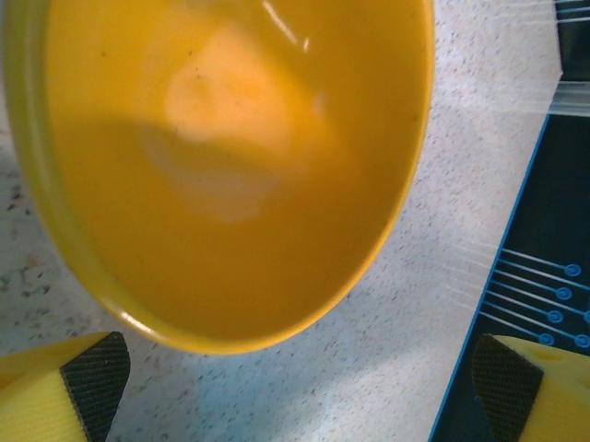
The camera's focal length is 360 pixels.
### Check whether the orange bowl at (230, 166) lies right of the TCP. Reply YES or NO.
NO

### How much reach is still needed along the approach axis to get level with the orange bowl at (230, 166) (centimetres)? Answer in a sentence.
Only counting the approach direction, the orange bowl at (230, 166) is forward of the fingertip plane by 5 centimetres.

